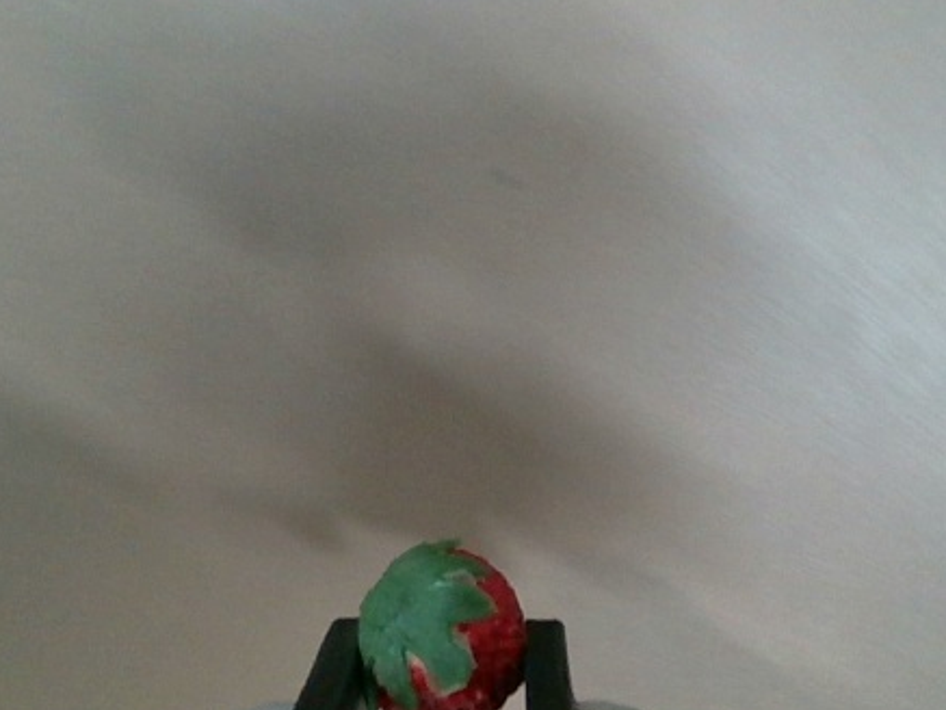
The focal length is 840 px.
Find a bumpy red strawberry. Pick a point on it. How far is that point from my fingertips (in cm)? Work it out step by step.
Where the fingertips would meet: pixel (448, 665), depth ≈ 16.4 cm
Bumpy red strawberry: pixel (442, 628), depth ≈ 14.0 cm
Ahead = object depth - fingertip depth = 14.0 - 16.4 = -2.4 cm
Right of the fingertips ≈ 0.1 cm
Down from the fingertips ≈ -1.5 cm
Distance = sqrt(ahead^2 + right^2 + down^2) = sqrt((-2.4)^2 + 0.1^2 + (-1.5)^2) = 2.8 cm
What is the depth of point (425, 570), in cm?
14.9
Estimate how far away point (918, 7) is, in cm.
16.2
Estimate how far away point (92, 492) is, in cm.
20.9
